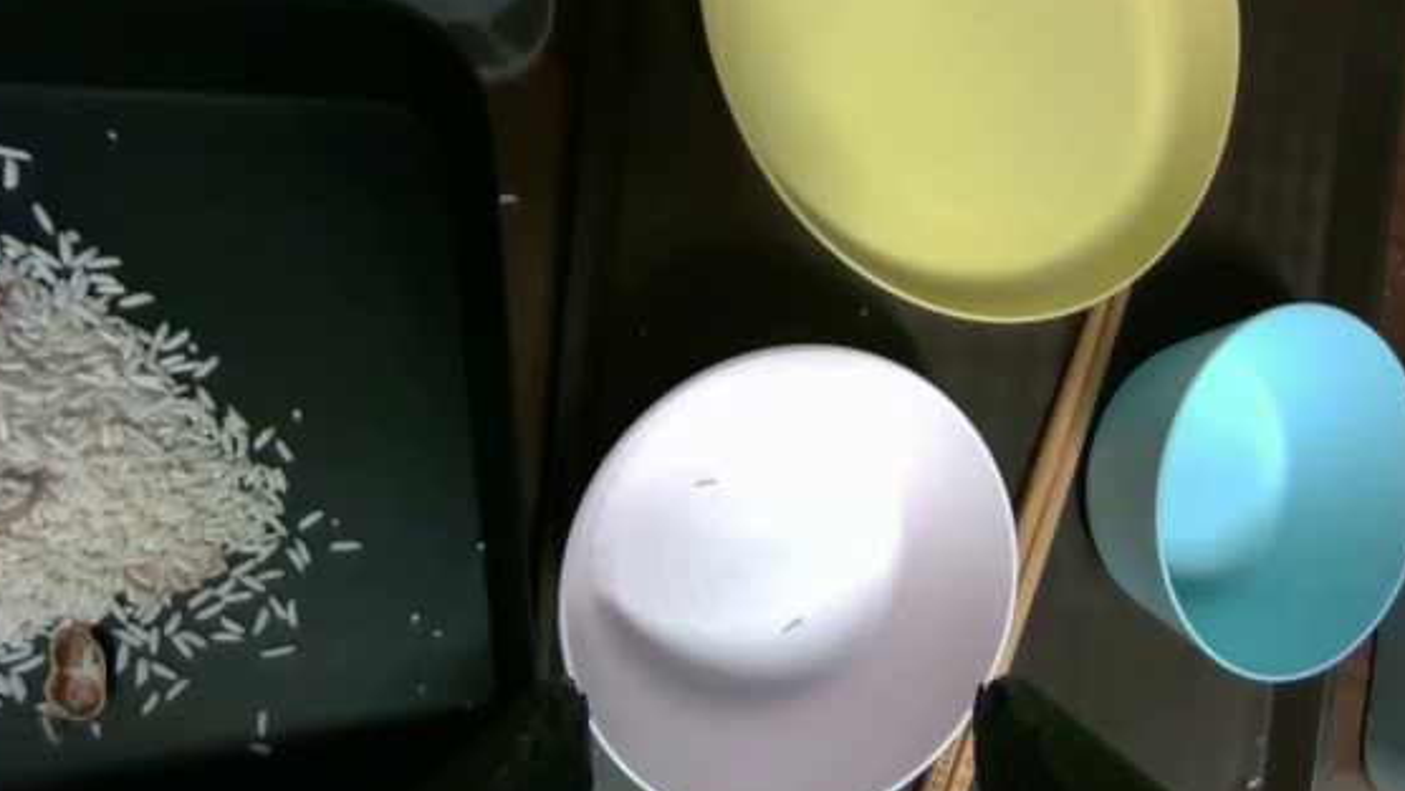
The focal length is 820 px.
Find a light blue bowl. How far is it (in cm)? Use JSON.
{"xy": [1257, 473], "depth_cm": 30.4}
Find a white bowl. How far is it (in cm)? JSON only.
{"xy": [789, 562], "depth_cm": 24.6}
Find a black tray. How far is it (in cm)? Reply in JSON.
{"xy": [284, 185], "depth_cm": 19.6}
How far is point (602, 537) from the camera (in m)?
0.21
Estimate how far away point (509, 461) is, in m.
0.20
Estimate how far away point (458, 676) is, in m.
0.22
